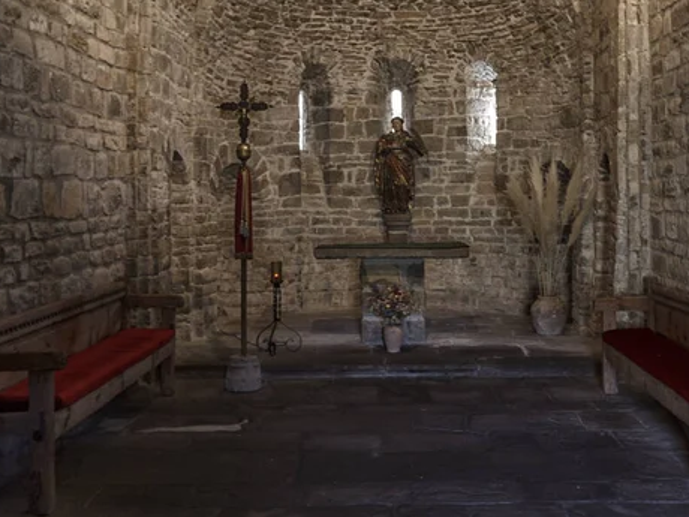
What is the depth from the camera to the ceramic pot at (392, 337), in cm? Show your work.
Edge pixels: (392, 324), (392, 353)
Real size across the line of sight ≈ 26.9 cm
Apparent size = 353 − 324 = 29 px
Focal length ≈ 750 px
Distance = focal length × real size / apparent size = 750 × 26.9 / 29 = 695.7 cm
